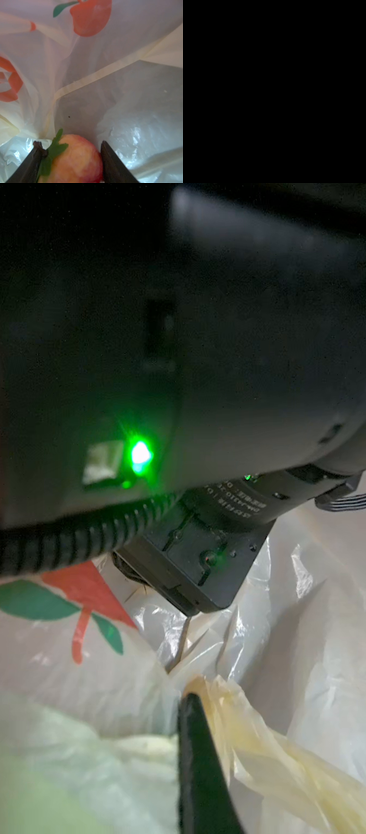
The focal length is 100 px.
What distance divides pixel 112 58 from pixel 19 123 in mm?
130

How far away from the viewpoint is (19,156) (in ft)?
0.381

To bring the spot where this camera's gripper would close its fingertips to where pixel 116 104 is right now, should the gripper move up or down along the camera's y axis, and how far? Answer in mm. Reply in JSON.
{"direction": "up", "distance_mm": 35}

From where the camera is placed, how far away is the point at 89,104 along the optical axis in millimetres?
116

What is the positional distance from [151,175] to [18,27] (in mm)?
213

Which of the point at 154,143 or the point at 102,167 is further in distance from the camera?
the point at 154,143

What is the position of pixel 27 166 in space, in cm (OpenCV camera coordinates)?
(-4.1, 4.5, 6.0)

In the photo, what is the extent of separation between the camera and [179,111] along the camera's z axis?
12.1 centimetres

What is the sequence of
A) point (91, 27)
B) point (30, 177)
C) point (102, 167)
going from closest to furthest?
point (30, 177) → point (102, 167) → point (91, 27)

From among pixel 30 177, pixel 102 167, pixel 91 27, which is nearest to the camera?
pixel 30 177

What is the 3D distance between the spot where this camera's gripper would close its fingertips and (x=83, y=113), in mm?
37

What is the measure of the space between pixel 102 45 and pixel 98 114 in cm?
6.9

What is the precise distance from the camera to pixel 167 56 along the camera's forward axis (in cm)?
11.6

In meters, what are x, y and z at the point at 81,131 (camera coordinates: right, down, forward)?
(-0.012, 0.043, 0.118)

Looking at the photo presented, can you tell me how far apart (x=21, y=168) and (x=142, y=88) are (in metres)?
0.121

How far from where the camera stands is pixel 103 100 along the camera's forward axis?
11.6 centimetres

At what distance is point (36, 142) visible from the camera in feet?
0.276

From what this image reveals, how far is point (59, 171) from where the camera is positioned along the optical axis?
0.071 meters

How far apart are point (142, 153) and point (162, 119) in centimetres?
3.9

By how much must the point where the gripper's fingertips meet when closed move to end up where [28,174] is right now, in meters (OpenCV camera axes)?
(-0.018, 0.000, -0.035)

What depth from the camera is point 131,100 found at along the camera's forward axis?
0.118 meters

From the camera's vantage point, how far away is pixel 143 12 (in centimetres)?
11.1

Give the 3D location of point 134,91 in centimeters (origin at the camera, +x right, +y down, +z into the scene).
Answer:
(4.2, 0.0, 11.7)

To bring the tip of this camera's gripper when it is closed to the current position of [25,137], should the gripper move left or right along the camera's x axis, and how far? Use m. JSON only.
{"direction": "left", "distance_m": 0.060}

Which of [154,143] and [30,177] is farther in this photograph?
[154,143]

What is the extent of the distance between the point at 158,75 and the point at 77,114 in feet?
0.294

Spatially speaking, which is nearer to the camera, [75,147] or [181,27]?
[75,147]
